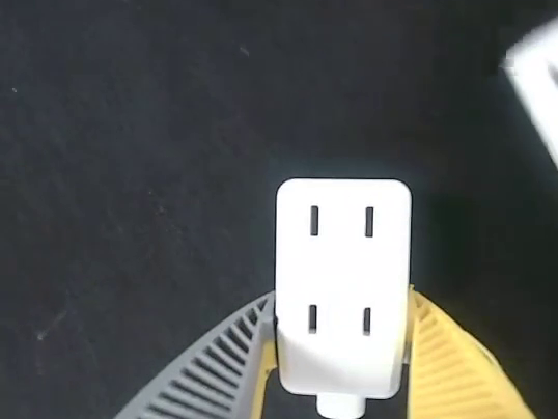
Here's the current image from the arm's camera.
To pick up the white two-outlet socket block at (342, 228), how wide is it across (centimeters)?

I'd say 3.0 centimeters.

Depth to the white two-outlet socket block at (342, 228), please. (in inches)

It's about 4.1 inches away.

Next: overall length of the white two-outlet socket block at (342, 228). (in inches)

Around 2.2 inches, longest side.

